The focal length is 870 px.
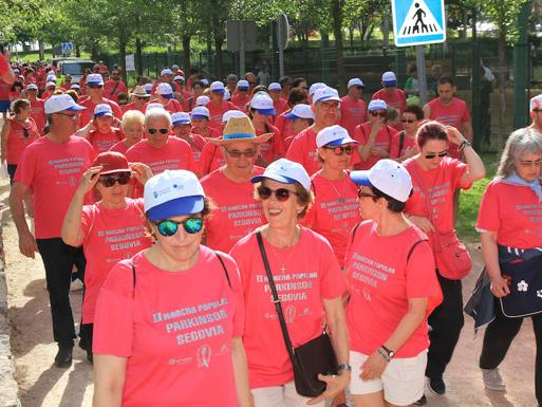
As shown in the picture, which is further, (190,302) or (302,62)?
(302,62)

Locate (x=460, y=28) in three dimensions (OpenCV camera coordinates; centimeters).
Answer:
(961, -891, 4386)

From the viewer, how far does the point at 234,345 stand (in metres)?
3.59

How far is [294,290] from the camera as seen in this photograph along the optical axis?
429cm

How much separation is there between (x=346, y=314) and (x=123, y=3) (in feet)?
99.0

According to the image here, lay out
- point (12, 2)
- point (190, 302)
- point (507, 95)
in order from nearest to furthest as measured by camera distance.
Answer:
point (190, 302) → point (12, 2) → point (507, 95)

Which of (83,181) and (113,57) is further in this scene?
(113,57)

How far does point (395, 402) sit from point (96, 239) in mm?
2293

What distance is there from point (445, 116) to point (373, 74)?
17.1 metres

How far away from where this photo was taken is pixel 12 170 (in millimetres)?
12948

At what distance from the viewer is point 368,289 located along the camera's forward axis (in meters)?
4.75

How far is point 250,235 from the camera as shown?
440 centimetres

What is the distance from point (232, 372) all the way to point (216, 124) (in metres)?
9.73

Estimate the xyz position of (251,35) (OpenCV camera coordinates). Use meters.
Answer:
(-0.39, -3.42, 17.68)

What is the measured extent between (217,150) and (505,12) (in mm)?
9752

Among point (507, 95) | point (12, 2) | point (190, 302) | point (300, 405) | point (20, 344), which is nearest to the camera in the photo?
point (190, 302)

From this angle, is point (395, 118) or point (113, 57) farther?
point (113, 57)

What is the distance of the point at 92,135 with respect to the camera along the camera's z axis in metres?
9.80

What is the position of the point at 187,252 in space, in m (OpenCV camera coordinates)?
(-0.32, 0.19, 3.37)

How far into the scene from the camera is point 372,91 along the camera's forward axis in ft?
87.3

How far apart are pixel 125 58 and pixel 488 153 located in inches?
1108

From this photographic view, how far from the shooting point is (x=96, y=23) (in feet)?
133

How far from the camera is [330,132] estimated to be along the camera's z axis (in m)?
6.03
